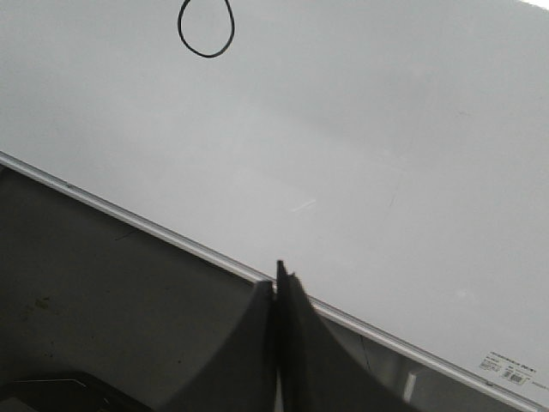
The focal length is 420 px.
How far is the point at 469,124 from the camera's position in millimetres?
346

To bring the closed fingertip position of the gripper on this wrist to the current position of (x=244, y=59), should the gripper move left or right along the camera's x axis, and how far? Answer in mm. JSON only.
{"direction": "left", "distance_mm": 28}

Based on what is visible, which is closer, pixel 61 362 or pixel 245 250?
pixel 245 250

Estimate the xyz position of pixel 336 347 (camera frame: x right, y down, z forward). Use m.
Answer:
(0.012, 0.029, 0.080)

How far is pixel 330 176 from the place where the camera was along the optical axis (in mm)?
408

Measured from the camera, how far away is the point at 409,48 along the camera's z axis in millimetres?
337

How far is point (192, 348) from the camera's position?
113.3 centimetres

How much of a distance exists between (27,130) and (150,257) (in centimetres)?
76.4

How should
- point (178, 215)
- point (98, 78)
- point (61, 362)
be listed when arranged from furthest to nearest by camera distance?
point (61, 362) → point (178, 215) → point (98, 78)

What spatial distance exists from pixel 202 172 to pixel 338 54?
7.46 inches

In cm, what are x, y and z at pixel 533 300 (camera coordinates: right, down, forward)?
(24.1, 9.6, 39.3)

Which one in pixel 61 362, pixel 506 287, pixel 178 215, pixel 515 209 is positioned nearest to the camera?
pixel 515 209

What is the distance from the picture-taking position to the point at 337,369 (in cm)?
7.2

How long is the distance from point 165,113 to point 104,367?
90.0cm

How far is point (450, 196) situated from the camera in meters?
0.38

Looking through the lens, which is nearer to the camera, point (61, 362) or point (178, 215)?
point (178, 215)

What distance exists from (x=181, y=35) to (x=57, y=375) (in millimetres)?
973

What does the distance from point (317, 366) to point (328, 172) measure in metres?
0.34

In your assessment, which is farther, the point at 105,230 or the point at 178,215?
the point at 105,230

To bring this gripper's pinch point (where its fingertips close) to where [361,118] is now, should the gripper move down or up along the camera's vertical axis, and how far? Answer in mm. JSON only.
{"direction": "up", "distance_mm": 100}

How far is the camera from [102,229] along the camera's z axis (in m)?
1.25

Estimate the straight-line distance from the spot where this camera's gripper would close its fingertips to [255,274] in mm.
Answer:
378

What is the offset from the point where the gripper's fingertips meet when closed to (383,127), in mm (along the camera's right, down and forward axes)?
(95, -92, 254)

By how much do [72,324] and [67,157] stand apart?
2.601 ft

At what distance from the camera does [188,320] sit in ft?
3.82

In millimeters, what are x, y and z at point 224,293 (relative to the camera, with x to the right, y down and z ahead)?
(-135, 275, 1200)

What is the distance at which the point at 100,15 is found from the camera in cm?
41.6
